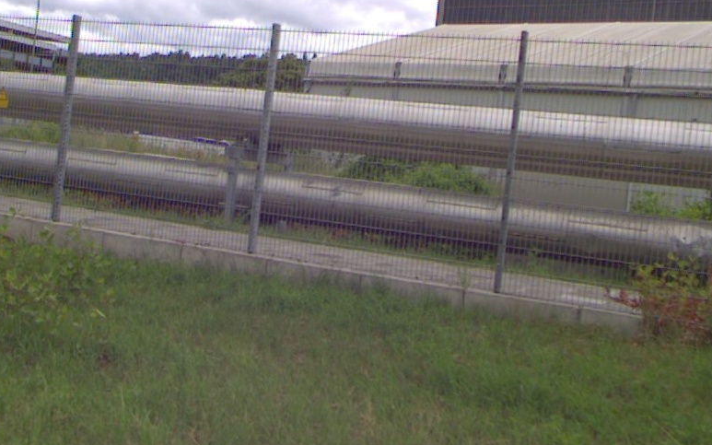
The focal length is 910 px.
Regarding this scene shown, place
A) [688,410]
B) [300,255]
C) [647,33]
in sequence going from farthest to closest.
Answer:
[647,33], [300,255], [688,410]

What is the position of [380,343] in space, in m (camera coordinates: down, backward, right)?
(0.90, -7.16, 0.18)

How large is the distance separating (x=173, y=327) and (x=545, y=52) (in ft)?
90.2

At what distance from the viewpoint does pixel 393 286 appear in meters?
8.62

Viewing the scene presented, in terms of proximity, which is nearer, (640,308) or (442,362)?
(442,362)

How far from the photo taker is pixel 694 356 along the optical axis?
297 inches

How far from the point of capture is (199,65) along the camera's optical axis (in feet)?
30.9

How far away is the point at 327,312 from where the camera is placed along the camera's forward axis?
25.8 ft

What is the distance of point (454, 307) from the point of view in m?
8.37

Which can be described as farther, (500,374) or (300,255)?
(300,255)

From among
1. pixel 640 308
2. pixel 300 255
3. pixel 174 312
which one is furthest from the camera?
pixel 300 255

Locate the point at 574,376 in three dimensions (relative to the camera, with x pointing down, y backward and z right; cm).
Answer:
(102, -652, 149)

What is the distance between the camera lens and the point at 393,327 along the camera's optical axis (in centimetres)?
753

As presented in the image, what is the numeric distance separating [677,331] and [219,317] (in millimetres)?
3785

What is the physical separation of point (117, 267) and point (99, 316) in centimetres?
177

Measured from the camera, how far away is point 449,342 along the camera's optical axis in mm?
7219

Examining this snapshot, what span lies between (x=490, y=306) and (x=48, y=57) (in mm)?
5646

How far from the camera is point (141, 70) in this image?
9.58 m

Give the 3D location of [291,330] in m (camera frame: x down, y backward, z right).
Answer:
(0.81, -7.21, -0.52)

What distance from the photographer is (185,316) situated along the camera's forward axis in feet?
23.9

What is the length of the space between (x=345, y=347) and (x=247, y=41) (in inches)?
141

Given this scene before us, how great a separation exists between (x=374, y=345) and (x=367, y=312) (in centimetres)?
84

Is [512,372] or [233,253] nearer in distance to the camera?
[512,372]
